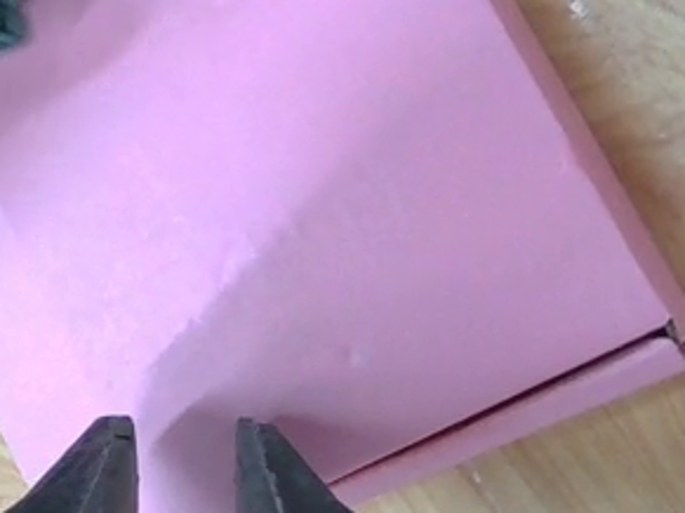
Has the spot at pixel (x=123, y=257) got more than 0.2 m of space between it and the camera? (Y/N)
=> N.
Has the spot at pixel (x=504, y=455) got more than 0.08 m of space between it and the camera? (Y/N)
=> Y.
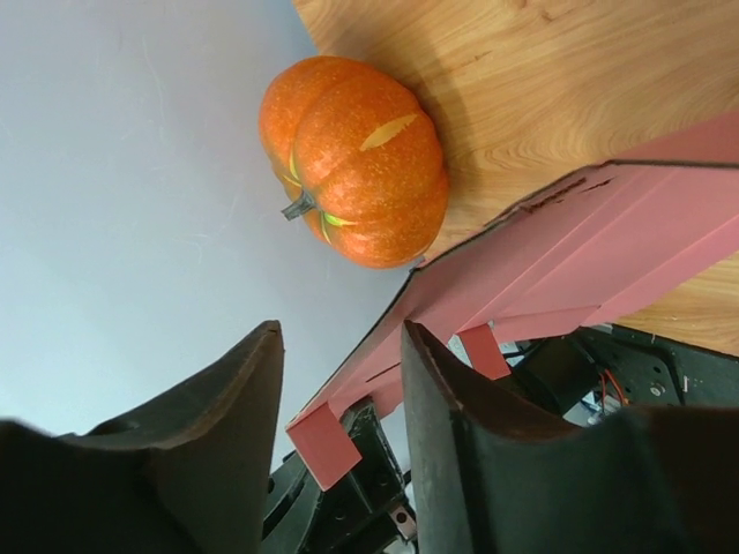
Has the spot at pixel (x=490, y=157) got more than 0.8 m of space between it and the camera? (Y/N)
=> N.
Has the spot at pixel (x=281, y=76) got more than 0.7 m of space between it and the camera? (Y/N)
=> N.
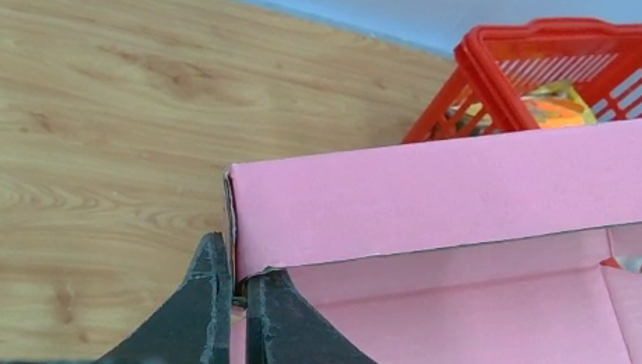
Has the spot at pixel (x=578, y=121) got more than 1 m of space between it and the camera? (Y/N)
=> N.
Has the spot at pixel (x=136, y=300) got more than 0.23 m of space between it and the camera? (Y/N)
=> Y.
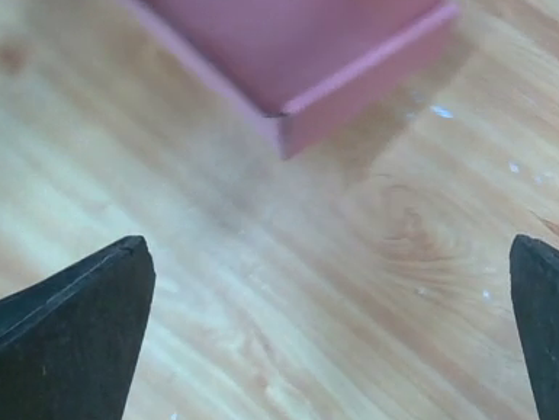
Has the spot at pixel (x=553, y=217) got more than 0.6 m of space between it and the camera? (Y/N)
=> N.
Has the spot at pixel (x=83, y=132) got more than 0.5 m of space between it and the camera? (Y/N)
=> N.
